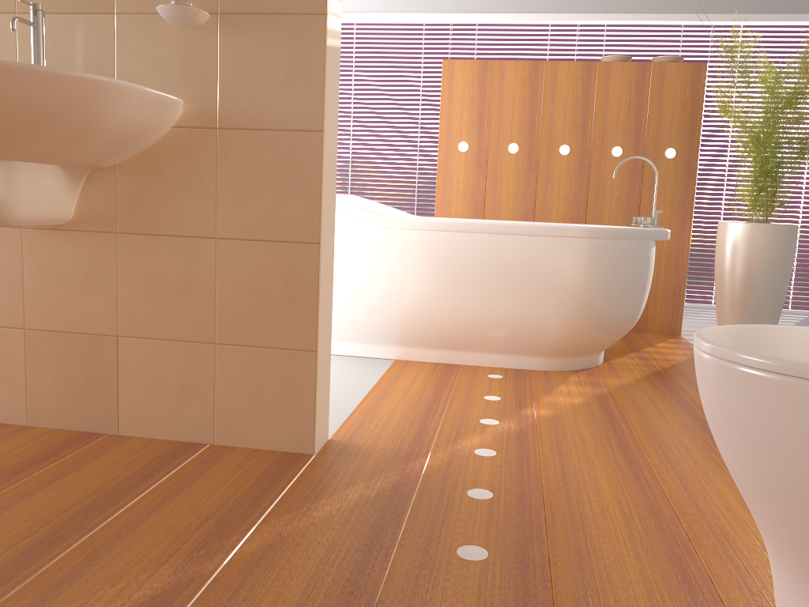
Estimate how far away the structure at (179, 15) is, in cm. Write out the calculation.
Edges: (160, 5), (199, 26)
Real size ≈ 10.4 cm
Size in pixels = sqrt((199 - 160)^2 + (26 - 5)^2) = 44 px
Focal length ≈ 700 px
Distance from the camera = focal length * real size / size in pixels = 700 * 10.4 / 44 = 165.5 cm
